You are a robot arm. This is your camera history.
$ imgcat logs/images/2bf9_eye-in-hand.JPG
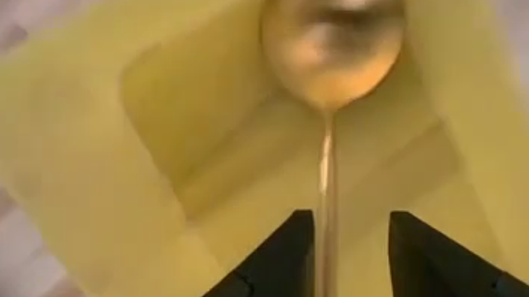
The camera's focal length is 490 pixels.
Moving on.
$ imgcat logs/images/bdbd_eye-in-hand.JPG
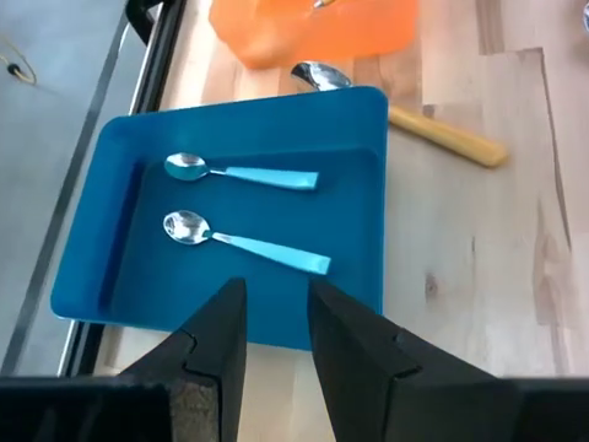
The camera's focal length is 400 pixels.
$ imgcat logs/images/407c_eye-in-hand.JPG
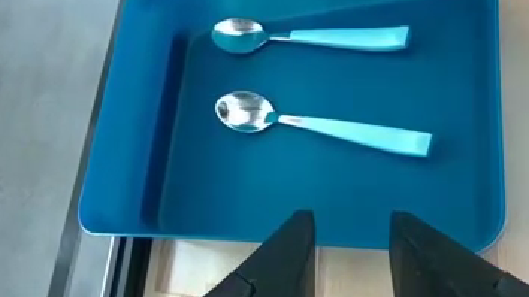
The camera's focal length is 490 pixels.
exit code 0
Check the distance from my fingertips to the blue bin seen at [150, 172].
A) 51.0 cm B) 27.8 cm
B)

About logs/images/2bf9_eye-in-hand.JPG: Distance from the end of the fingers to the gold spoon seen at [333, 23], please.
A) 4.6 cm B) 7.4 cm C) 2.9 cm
B)

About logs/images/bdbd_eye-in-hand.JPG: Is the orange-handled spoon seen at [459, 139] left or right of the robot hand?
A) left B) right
B)

